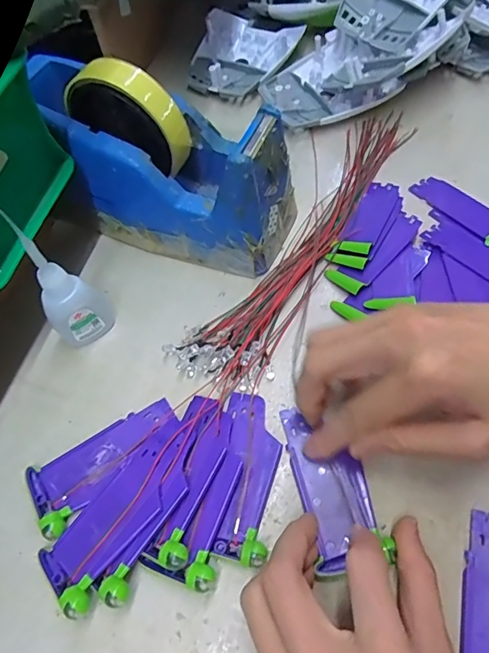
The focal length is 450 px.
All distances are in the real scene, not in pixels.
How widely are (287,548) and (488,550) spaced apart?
0.345 feet

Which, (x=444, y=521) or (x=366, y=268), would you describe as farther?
(x=366, y=268)

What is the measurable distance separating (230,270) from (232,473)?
143 mm

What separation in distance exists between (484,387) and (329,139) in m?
0.267

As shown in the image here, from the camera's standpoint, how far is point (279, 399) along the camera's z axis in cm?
27.8

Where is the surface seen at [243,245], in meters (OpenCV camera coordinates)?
(-0.001, -0.054, 0.300)

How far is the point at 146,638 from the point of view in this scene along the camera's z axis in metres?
0.220

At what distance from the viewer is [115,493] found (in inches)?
9.73

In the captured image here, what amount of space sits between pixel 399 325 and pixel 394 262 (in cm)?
11.1

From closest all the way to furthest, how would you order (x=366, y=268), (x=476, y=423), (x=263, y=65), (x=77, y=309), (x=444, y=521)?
(x=476, y=423), (x=444, y=521), (x=77, y=309), (x=366, y=268), (x=263, y=65)

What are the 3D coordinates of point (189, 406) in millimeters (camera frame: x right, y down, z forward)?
(-34, 49, 278)

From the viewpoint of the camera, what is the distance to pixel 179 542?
22.7 cm

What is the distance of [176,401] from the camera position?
281mm

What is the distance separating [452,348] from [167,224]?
20.1 cm

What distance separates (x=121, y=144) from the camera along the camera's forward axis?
0.281 meters

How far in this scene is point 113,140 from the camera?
28.2 cm

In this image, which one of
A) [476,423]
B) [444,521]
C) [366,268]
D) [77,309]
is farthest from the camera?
[366,268]

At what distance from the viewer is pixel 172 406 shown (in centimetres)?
28.0

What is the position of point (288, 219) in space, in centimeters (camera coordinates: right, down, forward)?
(3.2, -7.8, 33.0)

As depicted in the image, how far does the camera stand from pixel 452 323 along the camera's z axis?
8.34 inches

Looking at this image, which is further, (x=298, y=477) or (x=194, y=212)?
(x=194, y=212)

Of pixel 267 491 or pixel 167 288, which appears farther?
pixel 167 288

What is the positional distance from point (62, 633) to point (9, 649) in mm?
26
